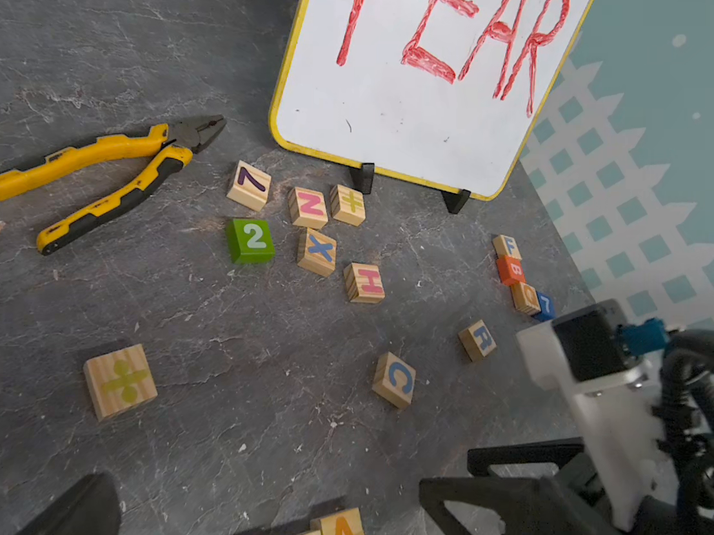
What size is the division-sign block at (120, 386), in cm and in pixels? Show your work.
Actual size ≈ 3.0 cm
Edge pixels: (110, 353), (128, 409)
Apparent size = √((128 − 110)² + (409 − 353)²) = 59 px
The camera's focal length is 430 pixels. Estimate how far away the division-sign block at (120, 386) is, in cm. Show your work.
Distance from the camera = focal length × actual size ÷ apparent size = 430 × 3.0 ÷ 59 = 21.9 cm
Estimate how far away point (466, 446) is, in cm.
37.2
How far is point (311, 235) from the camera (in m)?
0.362
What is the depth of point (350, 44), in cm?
36.3
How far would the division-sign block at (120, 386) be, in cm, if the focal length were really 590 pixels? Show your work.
Distance from the camera = focal length × actual size ÷ apparent size = 590 × 3.0 ÷ 59 = 30.0 cm
